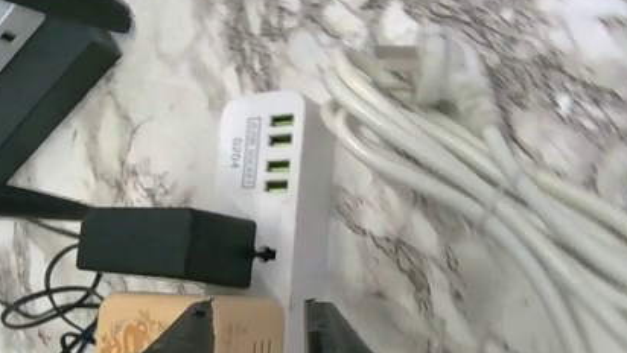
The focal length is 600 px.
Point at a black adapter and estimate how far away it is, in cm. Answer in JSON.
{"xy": [195, 245], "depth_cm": 24.5}
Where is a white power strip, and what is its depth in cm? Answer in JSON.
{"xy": [276, 146], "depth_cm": 28.0}
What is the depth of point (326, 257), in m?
0.29
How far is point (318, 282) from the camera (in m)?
0.29
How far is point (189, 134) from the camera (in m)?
0.35
